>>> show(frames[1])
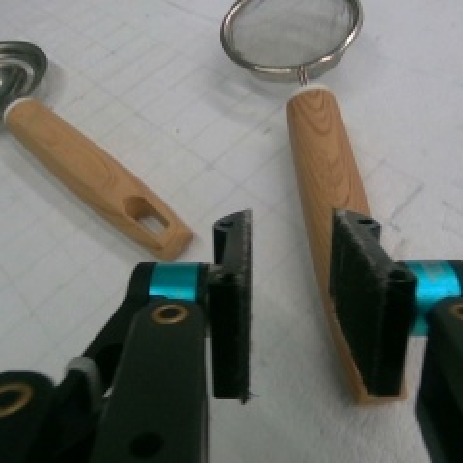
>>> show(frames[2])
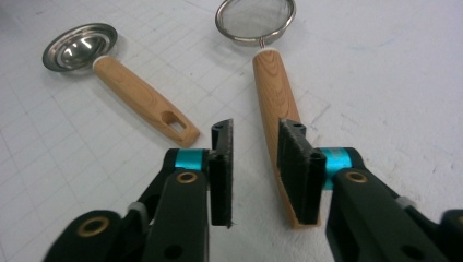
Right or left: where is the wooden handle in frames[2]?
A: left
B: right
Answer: A
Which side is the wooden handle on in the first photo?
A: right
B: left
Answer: B
